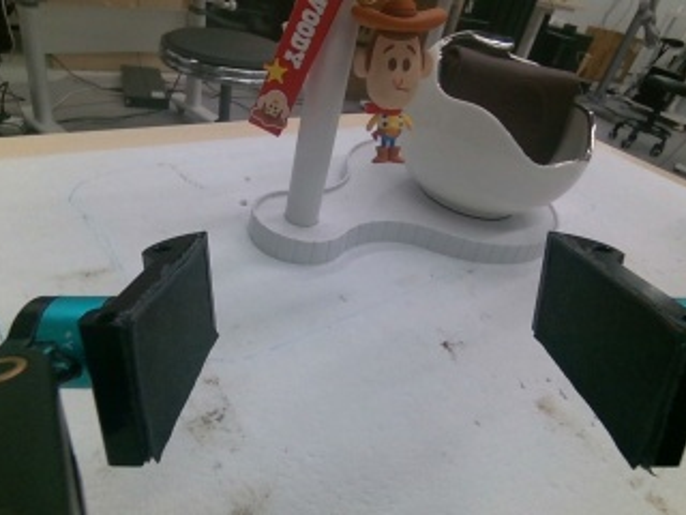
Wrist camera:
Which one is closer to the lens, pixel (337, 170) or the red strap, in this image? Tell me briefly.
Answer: Going with the red strap.
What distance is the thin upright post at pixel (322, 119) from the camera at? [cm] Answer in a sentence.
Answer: I'd say 24.0 centimetres.
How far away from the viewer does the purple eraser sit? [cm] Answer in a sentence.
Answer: I don't see the purple eraser anywhere in the frame.
